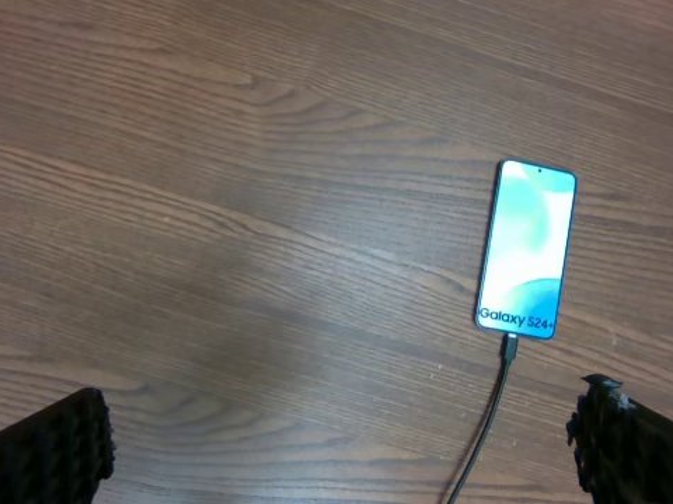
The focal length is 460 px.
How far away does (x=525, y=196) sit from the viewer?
419 mm

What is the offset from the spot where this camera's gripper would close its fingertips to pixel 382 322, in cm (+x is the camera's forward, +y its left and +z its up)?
(31.1, -4.3, -2.9)

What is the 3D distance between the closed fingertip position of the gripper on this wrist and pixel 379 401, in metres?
0.32

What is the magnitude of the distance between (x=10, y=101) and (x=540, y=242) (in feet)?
1.58

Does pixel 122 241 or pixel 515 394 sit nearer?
pixel 122 241

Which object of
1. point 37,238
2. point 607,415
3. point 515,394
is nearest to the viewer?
point 607,415

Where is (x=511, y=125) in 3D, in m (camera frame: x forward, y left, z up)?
(0.432, -0.165, 0.120)

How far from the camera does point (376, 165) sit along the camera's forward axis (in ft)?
1.36

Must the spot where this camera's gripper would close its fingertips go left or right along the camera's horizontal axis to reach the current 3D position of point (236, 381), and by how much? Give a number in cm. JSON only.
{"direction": "left", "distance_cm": 8.3}

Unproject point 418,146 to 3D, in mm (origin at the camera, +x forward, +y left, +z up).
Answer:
(420, -75, 97)

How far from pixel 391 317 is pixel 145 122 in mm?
276

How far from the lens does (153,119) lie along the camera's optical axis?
1.293 feet

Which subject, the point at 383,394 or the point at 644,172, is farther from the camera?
the point at 644,172

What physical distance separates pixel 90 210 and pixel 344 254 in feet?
0.72

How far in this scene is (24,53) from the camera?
38.5 centimetres

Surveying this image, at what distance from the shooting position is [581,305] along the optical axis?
1.405 ft

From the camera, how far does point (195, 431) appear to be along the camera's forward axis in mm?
383

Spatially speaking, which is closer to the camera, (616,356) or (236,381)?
(236,381)

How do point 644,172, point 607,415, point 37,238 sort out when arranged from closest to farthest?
point 607,415 → point 37,238 → point 644,172

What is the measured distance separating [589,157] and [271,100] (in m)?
0.31

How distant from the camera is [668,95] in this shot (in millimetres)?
453

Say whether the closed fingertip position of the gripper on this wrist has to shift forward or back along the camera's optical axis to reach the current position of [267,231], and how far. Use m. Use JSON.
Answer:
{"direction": "forward", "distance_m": 0.304}

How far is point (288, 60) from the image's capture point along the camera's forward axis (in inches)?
16.18

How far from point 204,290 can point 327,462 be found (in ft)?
0.60

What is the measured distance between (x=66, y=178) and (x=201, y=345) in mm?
183

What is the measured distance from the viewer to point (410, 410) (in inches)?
15.91

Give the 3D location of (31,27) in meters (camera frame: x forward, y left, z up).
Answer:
(0.387, 0.265, 0.195)
